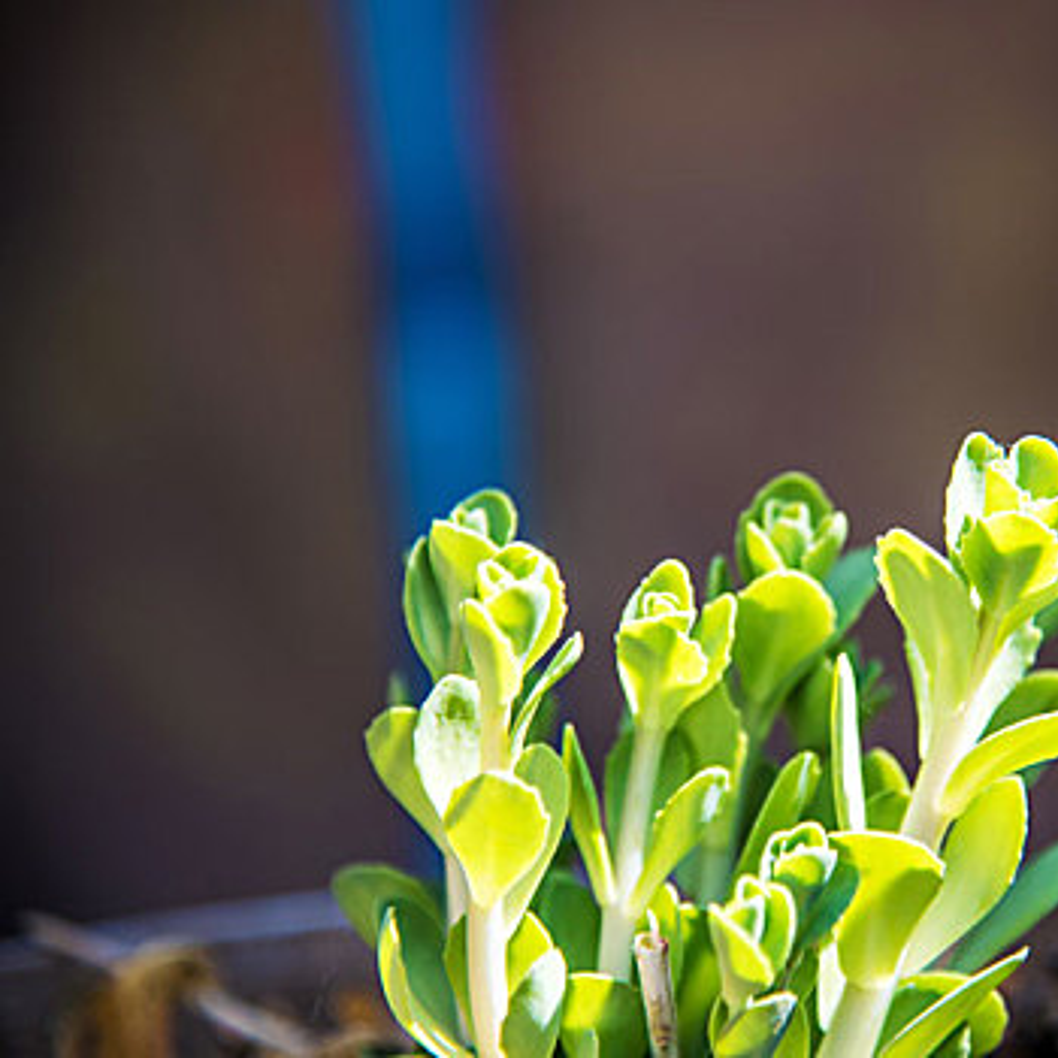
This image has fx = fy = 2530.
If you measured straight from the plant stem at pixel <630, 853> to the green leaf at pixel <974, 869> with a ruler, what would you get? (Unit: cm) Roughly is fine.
4 cm.

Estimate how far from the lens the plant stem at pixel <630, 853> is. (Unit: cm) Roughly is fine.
30 cm.

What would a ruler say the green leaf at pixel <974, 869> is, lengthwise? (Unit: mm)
25 mm.

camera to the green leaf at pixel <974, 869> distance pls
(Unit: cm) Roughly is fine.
29 cm.

